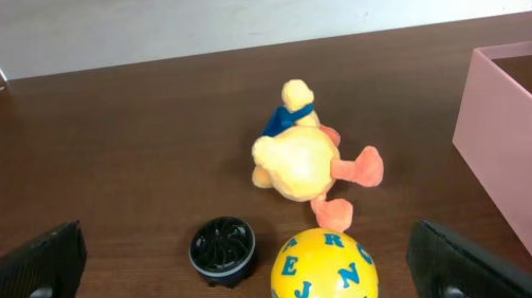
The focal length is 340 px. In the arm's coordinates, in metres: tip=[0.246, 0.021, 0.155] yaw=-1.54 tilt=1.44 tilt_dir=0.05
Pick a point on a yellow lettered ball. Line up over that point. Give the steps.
Yellow lettered ball: at (324, 272)
Spot straight below the gripper: below the picture
Error right in the picture ≈ 0.029 m
Error up in the picture ≈ 0.059 m
Picture right, in the arm's axes = (cos(yaw), sin(yaw)) = (cos(-1.54), sin(-1.54)) = (0.031, -1.000)
Picture up, in the arm's axes = (-sin(yaw), cos(yaw)) = (1.000, 0.031)
Move = error right × picture right + error up × picture up = 0.029 × (0.031, -1.000) + 0.059 × (1.000, 0.031) = (0.060, -0.027) m
Target = tip + move = (0.246, 0.021) + (0.060, -0.027) = (0.306, -0.006) m
Distance to move = √(0.060² + (-0.027)²) = 0.066 m
Lined up before moving (within 0.02 m)? 0.066 ≥ 0.02, so no
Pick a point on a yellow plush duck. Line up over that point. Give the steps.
Yellow plush duck: at (300, 166)
Spot straight below the gripper: below the picture
Error right in the picture ≈ 0.027 m
Error up in the picture ≈ 0.153 m
Picture right, in the arm's axes = (cos(yaw), sin(yaw)) = (cos(-1.54), sin(-1.54)) = (0.031, -1.000)
Picture up, in the arm's axes = (-sin(yaw), cos(yaw)) = (1.000, 0.031)
Move = error right × picture right + error up × picture up = 0.027 × (0.031, -1.000) + 0.153 × (1.000, 0.031) = (0.154, -0.022) m
Target = tip + move = (0.246, 0.021) + (0.154, -0.022) = (0.400, -0.001) m
Distance to move = √(0.154² + (-0.022)²) = 0.156 m
Lined up before moving (within 0.02 m)? 0.156 ≥ 0.02, so no
